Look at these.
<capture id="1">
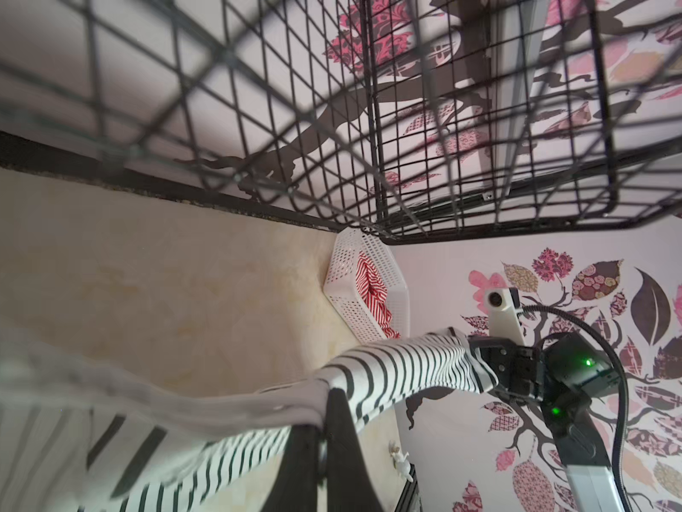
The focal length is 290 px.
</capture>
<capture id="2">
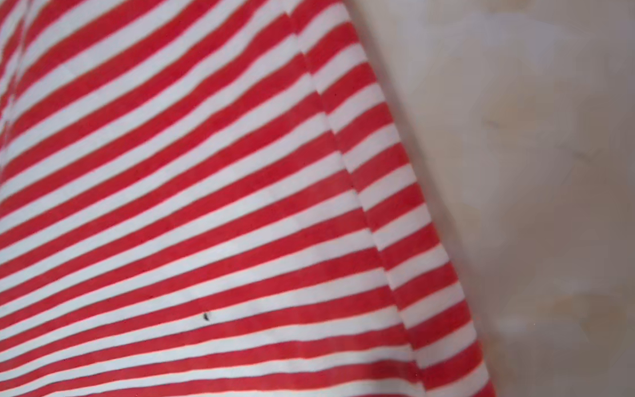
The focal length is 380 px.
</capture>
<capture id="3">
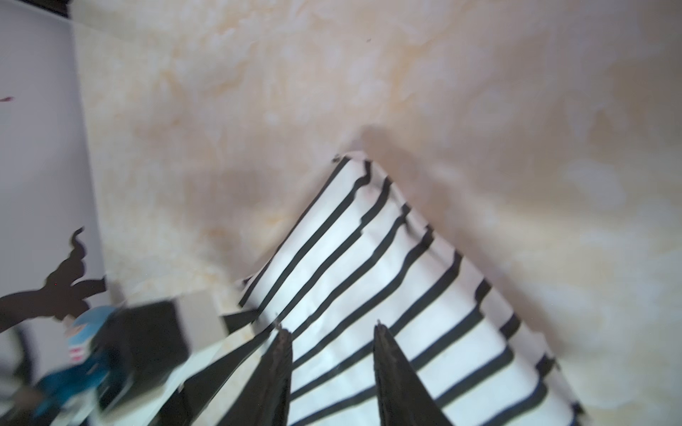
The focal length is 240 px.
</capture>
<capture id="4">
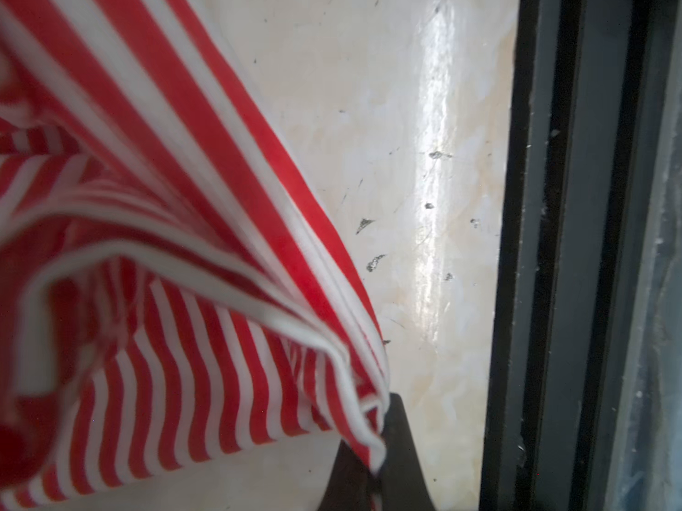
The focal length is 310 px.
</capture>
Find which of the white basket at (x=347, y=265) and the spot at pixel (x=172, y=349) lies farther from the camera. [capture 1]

The white basket at (x=347, y=265).

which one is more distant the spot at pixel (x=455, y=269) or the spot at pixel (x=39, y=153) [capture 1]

The spot at pixel (x=455, y=269).

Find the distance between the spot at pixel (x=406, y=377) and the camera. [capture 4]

Approx. 12.7 centimetres.

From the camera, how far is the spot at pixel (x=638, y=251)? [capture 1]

Approx. 73.9 centimetres.

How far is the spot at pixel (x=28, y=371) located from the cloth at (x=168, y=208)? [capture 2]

Approx. 13.2 centimetres.

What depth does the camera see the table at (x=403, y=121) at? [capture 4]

Approx. 10.9 centimetres.

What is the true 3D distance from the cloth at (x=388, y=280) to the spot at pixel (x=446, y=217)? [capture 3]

Approx. 5.1 centimetres.

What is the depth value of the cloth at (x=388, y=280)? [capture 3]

Approx. 15.2 centimetres.

